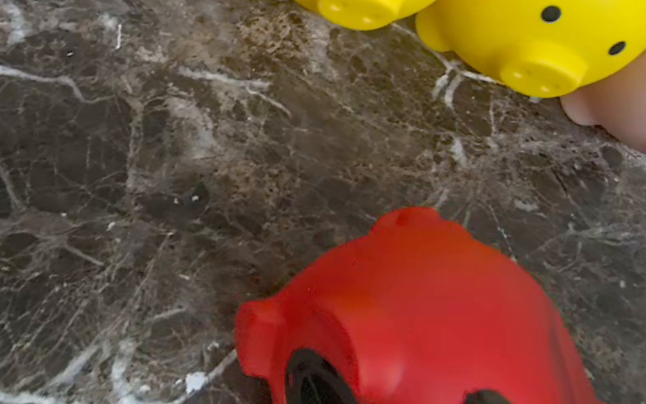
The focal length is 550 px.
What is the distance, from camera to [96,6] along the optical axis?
238 mm

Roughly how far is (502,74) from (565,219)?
0.100 metres

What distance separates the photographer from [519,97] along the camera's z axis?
365mm

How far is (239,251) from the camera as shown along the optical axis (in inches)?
10.03

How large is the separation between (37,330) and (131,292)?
0.039 metres

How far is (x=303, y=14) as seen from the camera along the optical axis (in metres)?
0.299

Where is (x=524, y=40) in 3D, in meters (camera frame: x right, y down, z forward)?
(0.089, -0.072, 0.282)

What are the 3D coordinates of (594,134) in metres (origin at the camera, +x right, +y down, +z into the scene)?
(0.157, -0.043, 0.389)

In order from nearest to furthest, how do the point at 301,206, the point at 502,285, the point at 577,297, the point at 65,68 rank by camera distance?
the point at 502,285 < the point at 65,68 < the point at 301,206 < the point at 577,297

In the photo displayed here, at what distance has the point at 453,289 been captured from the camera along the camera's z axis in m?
0.190

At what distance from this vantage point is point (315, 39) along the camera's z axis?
0.299m

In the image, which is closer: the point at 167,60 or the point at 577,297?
the point at 167,60

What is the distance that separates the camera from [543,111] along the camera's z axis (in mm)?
373

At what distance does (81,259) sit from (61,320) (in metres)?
0.023

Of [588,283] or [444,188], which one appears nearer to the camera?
[444,188]

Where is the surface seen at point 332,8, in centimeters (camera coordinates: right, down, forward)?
(0.4, -8.2, 25.1)

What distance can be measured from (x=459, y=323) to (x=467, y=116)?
18.0 centimetres

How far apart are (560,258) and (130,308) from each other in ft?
0.779

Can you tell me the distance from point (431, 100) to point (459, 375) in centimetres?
18.3

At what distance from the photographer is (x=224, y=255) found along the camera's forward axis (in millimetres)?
250

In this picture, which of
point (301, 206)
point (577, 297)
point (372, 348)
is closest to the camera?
point (372, 348)

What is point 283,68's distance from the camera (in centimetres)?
28.5

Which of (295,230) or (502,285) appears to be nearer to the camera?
(502,285)
